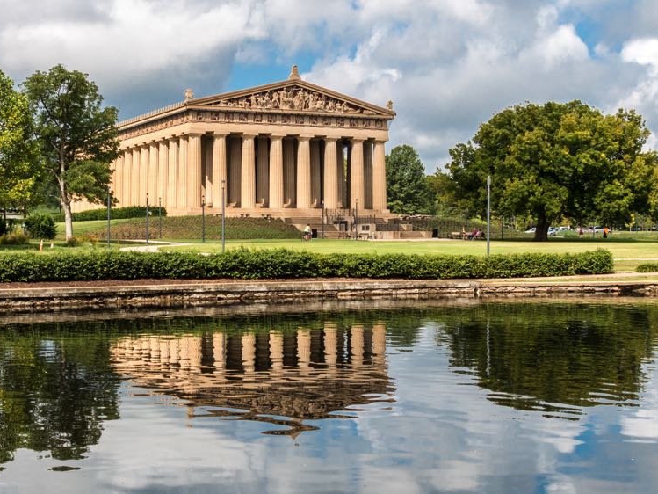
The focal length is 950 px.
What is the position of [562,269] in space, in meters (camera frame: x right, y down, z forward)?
(10.14, 0.97, 41.37)

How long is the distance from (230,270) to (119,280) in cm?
420

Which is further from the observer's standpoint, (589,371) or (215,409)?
(589,371)

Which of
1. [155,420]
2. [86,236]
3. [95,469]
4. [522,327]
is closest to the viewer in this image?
[95,469]

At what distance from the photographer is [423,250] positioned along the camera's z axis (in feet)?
186

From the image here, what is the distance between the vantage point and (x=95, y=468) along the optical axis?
11.3 metres

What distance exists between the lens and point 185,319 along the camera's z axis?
89.9 ft

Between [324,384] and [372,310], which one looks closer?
[324,384]

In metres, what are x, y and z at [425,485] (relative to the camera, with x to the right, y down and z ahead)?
(1.08, 2.68, 10.68)

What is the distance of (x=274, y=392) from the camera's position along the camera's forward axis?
15506 mm

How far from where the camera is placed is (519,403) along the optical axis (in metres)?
14.7

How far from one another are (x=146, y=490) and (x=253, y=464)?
1420 millimetres

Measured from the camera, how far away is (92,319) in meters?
27.4

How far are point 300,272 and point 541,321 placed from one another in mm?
12996

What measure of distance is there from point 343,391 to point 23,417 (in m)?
5.05

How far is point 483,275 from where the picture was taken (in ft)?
131

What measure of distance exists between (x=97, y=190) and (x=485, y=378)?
55667 mm

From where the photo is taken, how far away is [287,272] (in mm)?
37046

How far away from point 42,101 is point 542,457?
62369 millimetres

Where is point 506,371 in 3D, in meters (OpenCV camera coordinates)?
(3.28, 2.30, 17.59)

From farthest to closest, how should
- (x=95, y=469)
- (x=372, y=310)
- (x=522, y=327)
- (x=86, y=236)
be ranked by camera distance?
(x=86, y=236) > (x=372, y=310) > (x=522, y=327) > (x=95, y=469)

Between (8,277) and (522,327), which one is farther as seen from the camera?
(8,277)

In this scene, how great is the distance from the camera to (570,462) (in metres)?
11.5
